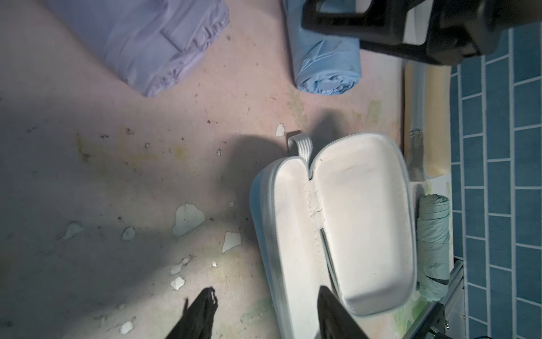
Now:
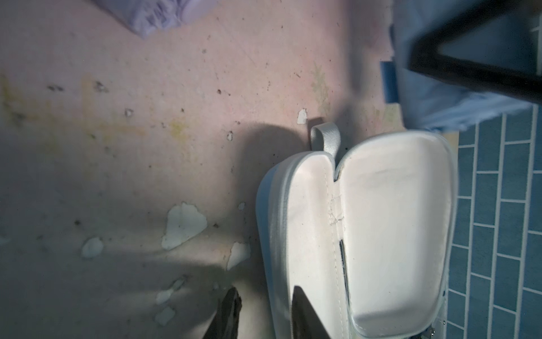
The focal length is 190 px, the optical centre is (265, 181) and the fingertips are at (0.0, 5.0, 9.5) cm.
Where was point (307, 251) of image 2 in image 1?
[294, 239]
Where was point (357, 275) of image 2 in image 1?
[342, 259]
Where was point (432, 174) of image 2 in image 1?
[390, 168]
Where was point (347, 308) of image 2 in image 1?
[333, 288]
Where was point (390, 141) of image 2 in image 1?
[350, 143]
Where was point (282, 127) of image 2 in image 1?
[262, 141]
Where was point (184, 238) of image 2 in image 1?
[188, 228]
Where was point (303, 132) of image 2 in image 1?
[282, 142]
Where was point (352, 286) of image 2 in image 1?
[338, 270]
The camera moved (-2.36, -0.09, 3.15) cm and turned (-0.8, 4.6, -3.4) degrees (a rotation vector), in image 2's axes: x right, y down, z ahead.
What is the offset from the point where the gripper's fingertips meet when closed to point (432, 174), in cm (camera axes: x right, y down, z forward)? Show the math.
In image 1: (390, 168)
Lens distortion: small
Corrected for the turn = (390, 168) rotated by (0.8, -4.6, 3.4) degrees = (370, 173)
Shift in x = 370 - 432 = -62 px
Pixels from centre = 370 - 265 = 105 px
Depth = (focal length · move right - pixels from centre · move ahead) / shift = (190 · (-2.36) - 105 · 3.15) / (-62) = (-448.4 - 330.75) / (-62) = -779.15 / (-62) = 12.6 cm
Right of the camera = (x - centre x) · depth / focal length = (432 - 265) · 12.6 / 190 = 11.1 cm
Down from the camera = (y - centre y) · depth / focal length = (174 - 181) · 12.6 / 190 = -0.5 cm
Offset = (right, down, depth) - fingertips = (11.1, -0.5, 12.6) - (0.0, 5.0, 9.5) = (11.1, -5.5, 3.1) cm
Would the fingertips close on that exact spot? no
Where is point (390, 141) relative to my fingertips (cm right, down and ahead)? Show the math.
In image 1: (350, 143)
Lens distortion: small
Corrected for the turn = (350, 143) rotated by (0.8, -4.6, 3.4) degrees = (335, 146)
Shift in x = 335 - 390 = -55 px
Pixels from centre = 335 - 265 = 70 px
Depth = (focal length · move right - pixels from centre · move ahead) / shift = (190 · (-2.36) - 70 · 3.15) / (-55) = (-448.4 - 220.5) / (-55) = -668.9 / (-55) = 12.2 cm
Right of the camera ≈ 8.1 cm
Down from the camera ≈ -2.4 cm
Offset = (right, down, depth) - fingertips = (8.1, -2.4, 12.2) - (0.0, 5.0, 9.5) = (8.1, -7.4, 2.7) cm
Would the fingertips close on that exact spot? no
